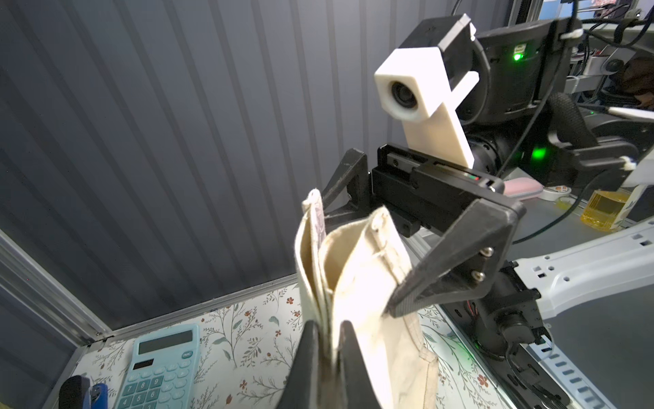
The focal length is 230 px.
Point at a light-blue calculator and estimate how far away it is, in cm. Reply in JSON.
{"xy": [157, 382], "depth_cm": 38.9}
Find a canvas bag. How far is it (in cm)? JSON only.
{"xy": [353, 264], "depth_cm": 10.0}
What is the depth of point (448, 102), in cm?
13.2
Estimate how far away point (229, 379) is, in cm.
39.9
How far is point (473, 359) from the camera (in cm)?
38.5
